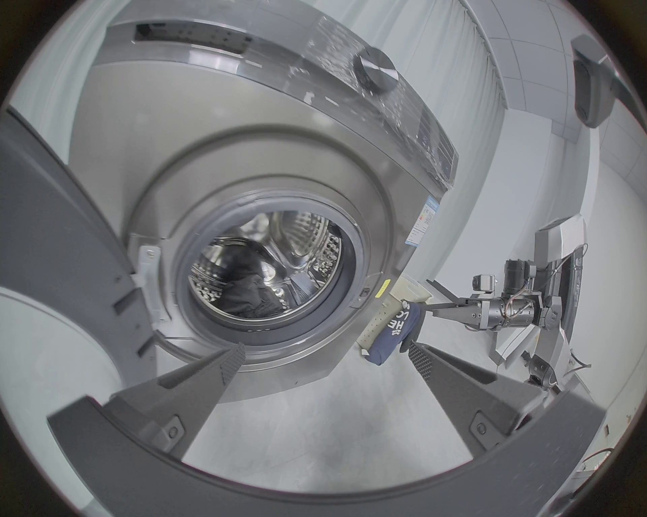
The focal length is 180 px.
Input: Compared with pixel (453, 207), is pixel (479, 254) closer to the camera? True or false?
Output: false
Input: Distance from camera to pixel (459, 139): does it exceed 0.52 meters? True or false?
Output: true
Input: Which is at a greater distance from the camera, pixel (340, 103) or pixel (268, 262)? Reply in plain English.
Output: As for pixel (340, 103) and pixel (268, 262), the farther away is pixel (268, 262).
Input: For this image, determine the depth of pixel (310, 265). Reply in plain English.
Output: Pixel (310, 265) sits 0.655 meters from the camera.
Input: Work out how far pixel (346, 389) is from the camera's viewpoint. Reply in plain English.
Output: From where the picture was taken, pixel (346, 389) is about 0.603 meters away.
